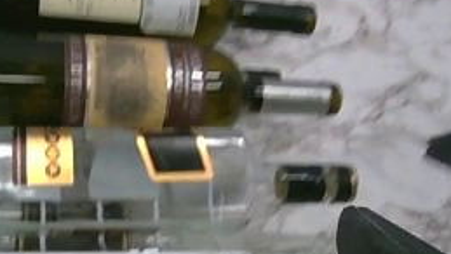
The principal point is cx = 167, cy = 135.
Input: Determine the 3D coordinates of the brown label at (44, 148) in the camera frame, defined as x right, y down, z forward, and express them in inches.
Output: (-3.0, 0.3, 16.6)
